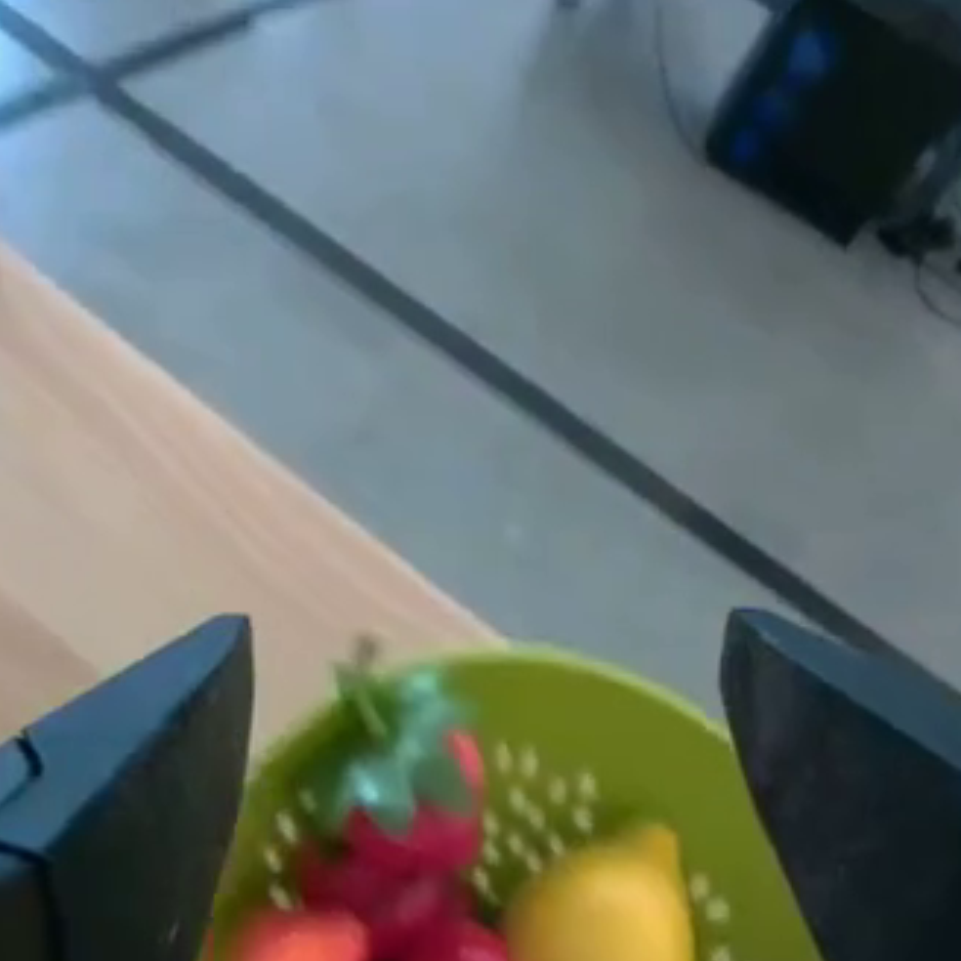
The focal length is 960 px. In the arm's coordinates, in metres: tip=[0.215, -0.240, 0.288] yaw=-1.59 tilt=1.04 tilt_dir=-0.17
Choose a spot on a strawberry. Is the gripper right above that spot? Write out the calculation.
Strawberry: pixel (396, 801)
Where the gripper would land: (343, 904)
Error right in the image ≈ 0.004 m
Error up in the image ≈ 0.012 m
Image right, in the arm's axes = (cos(yaw), sin(yaw)) = (cos(-1.59), sin(-1.59)) = (-0.019, -1.000)
Image up, in the arm's axes = (-sin(yaw), cos(yaw)) = (1.000, -0.019)
Move = error right · image right + error up · image up = 0.004 · (-0.019, -1.000) + 0.012 · (1.000, -0.019) = (0.012, -0.004) m
New position = tip + move = (0.215, -0.240) + (0.012, -0.004) = (0.227, -0.244) m
Length of the move = √(0.012² + (-0.004)²) = 0.013 m
Lined up (within 0.02 m)? 0.013 < 0.02, so yes
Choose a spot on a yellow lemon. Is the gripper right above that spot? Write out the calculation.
Yellow lemon: pixel (602, 933)
Where the gripper would land: (343, 904)
Error right in the image ≈ 0.056 m
Error up in the image ≈ -0.001 m
Image right, in the arm's axes = (cos(yaw), sin(yaw)) = (cos(-1.59), sin(-1.59)) = (-0.019, -1.000)
Image up, in the arm's axes = (-sin(yaw), cos(yaw)) = (1.000, -0.019)
Move = error right · image right + error up · image up = 0.056 · (-0.019, -1.000) + (-0.001) · (1.000, -0.019) = (-0.002, -0.056) m
New position = tip + move = (0.215, -0.240) + (-0.002, -0.056) = (0.213, -0.296) m
Length of the move = √((-0.002)² + (-0.056)²) = 0.056 m
Lined up (within 0.02 m)? 0.056 ≥ 0.02, so no
